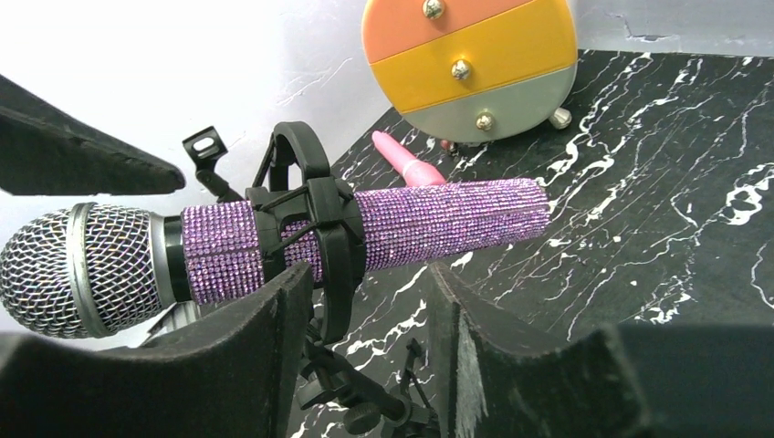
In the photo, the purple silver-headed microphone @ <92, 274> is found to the left of the gripper.
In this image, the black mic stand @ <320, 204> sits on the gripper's left.
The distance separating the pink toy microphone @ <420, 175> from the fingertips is 37.6 centimetres.
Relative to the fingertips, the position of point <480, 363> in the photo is lower.
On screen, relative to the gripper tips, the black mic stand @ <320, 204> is higher.
